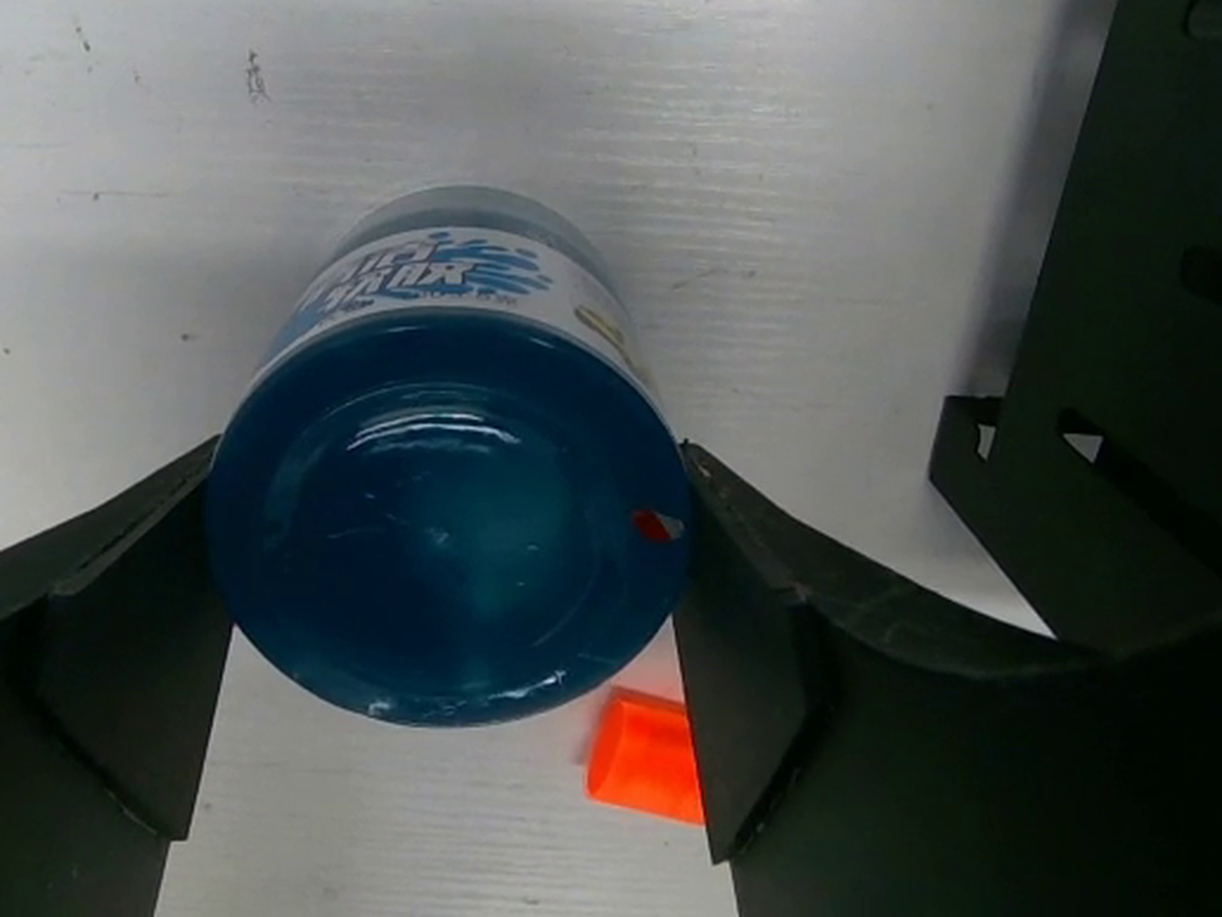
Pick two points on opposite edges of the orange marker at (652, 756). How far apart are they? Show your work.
Real size ≈ 2.6 cm
Edges: (641, 808), (666, 700)
Apparent size = √((666 − 641)² + (808 − 700)²) = 111 px
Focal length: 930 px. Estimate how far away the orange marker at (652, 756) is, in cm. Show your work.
Depth = focal length × real size ÷ apparent size = 930 × 2.6 ÷ 111 = 21.8 cm
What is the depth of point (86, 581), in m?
0.09
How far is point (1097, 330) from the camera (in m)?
0.14
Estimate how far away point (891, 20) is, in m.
0.16
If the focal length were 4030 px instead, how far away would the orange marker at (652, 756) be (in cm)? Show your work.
Depth = focal length × real size ÷ apparent size = 4030 × 2.6 ÷ 111 = 94.4 cm
